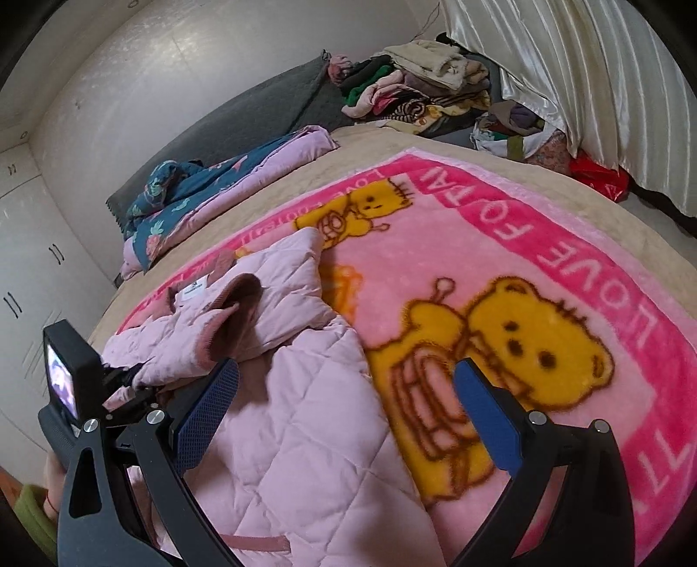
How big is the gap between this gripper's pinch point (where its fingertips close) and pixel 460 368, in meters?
0.054

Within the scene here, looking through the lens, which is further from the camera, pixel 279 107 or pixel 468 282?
pixel 279 107

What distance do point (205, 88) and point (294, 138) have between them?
126.0 cm

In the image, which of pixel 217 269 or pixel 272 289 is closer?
pixel 272 289

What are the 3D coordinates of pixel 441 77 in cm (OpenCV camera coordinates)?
(52.9, -116.6, 109.1)

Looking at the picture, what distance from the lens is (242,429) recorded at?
200mm

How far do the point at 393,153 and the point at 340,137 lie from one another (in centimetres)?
74.3

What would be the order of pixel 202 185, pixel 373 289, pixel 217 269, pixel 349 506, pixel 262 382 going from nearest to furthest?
1. pixel 349 506
2. pixel 262 382
3. pixel 373 289
4. pixel 217 269
5. pixel 202 185

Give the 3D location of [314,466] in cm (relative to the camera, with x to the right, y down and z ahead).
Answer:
(-2.2, 12.3, 15.1)

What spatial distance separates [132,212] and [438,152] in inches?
67.84

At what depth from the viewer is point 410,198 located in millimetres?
436

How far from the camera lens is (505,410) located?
0.226ft

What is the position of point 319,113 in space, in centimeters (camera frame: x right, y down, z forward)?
(-20.5, -125.4, 165.0)

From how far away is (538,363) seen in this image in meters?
0.156

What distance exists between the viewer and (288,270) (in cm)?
32.4

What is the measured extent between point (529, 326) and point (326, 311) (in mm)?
200

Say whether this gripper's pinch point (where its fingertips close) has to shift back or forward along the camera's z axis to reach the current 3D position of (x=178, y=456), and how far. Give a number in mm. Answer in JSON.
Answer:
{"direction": "back", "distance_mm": 74}

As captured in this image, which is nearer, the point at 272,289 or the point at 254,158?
the point at 272,289

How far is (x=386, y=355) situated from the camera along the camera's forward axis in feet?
0.765

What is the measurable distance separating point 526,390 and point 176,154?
2.306m

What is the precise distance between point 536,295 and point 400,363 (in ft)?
0.464

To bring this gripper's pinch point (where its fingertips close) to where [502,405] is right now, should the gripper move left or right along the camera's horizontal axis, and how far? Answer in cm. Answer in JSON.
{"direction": "right", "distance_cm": 5.1}

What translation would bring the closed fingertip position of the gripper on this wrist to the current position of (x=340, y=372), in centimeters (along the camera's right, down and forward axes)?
(-0.6, 3.3, 7.8)

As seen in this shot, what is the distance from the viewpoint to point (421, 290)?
0.884 ft

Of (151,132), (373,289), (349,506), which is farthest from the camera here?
(151,132)

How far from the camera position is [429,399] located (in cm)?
18.2

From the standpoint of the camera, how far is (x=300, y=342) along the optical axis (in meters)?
0.252
